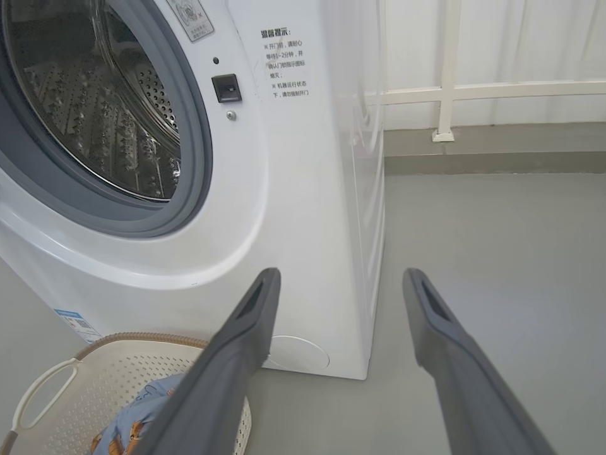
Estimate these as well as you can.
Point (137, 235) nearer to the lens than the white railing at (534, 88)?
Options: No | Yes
Yes
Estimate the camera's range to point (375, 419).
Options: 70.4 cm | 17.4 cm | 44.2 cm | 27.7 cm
44.2 cm
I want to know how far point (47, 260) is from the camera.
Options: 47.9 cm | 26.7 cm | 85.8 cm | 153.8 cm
47.9 cm
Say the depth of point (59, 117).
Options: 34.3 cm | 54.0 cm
54.0 cm
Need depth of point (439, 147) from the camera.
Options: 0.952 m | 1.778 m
0.952 m
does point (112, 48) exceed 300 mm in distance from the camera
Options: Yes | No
Yes
